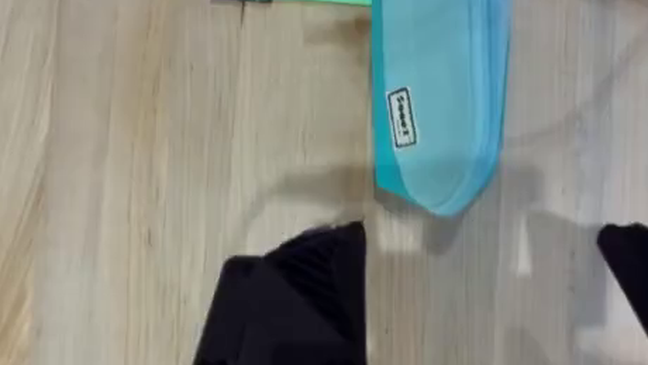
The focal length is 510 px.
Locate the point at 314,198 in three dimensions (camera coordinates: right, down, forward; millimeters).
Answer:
(-6, 11, 349)

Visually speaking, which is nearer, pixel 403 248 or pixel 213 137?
pixel 403 248

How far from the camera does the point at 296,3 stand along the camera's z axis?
362mm

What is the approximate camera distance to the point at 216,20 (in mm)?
372

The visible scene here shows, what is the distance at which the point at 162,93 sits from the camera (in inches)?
14.75

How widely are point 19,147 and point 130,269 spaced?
4.84 inches

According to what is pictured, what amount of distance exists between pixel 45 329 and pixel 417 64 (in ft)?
1.031

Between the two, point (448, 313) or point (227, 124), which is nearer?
point (448, 313)

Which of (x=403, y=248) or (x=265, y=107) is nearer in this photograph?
(x=403, y=248)

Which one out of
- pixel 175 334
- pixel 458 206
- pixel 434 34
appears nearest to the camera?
pixel 434 34

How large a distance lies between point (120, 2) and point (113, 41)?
0.029 metres

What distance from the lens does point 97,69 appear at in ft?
1.263

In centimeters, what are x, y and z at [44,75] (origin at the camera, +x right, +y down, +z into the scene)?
(-20.1, -7.7, 39.2)

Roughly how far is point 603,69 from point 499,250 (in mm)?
136

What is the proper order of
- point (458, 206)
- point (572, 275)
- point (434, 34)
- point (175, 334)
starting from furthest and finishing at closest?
point (175, 334)
point (572, 275)
point (458, 206)
point (434, 34)

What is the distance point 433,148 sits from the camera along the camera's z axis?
0.272 meters

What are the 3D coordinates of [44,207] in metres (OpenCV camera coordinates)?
(-0.198, 0.018, 0.384)

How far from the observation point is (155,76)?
1.235 ft

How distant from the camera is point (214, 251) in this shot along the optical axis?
35.9 cm

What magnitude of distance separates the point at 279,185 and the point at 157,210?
0.089 meters

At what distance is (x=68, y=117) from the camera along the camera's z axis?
0.386 metres

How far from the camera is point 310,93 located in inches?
13.99

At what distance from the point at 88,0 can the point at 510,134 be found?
0.314m
